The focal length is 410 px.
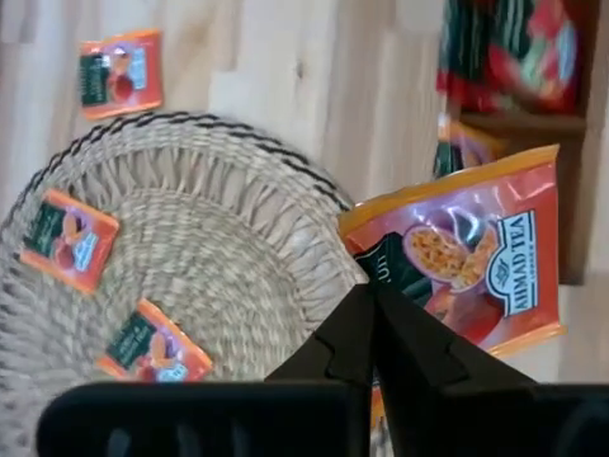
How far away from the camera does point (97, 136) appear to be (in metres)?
0.351

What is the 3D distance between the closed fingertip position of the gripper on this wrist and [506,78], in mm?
147

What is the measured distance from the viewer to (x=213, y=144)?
315 mm

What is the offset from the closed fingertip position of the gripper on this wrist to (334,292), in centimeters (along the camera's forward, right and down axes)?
(17.4, 0.2, 2.4)

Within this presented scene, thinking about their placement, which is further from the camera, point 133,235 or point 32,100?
point 32,100

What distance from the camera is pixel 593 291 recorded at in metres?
0.233

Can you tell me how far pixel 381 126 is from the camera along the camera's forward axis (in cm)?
27.8

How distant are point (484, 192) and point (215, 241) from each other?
23.3cm

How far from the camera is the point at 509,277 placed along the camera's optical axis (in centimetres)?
11.6

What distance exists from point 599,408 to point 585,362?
256 mm

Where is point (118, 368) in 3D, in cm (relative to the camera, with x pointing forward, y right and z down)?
(33.7, -14.7, 11.2)

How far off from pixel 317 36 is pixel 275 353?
0.229 meters

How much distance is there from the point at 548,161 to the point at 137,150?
11.98 inches

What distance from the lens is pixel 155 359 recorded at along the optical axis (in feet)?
1.070

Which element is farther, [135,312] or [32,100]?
[32,100]

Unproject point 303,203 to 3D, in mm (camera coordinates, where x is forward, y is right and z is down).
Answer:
(291, 0, -17)

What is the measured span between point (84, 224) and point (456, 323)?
1.058 feet

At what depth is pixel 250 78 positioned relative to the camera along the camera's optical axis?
0.311 m

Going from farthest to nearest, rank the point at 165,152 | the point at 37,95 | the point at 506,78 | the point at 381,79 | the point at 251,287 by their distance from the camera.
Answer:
the point at 37,95, the point at 165,152, the point at 251,287, the point at 381,79, the point at 506,78

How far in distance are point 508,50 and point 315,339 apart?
183mm

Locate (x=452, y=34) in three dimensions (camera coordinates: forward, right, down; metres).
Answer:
(0.202, 0.075, -0.098)

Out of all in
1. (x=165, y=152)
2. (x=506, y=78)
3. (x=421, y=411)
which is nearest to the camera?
(x=421, y=411)

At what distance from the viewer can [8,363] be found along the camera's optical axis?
1.228 ft

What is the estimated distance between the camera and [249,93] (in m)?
0.311

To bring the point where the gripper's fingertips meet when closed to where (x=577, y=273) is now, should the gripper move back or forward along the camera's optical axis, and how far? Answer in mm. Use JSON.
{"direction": "forward", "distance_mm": 85}

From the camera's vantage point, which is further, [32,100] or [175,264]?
[32,100]

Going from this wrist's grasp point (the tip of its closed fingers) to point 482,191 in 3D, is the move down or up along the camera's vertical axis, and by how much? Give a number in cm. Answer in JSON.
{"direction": "up", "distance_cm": 3.1}
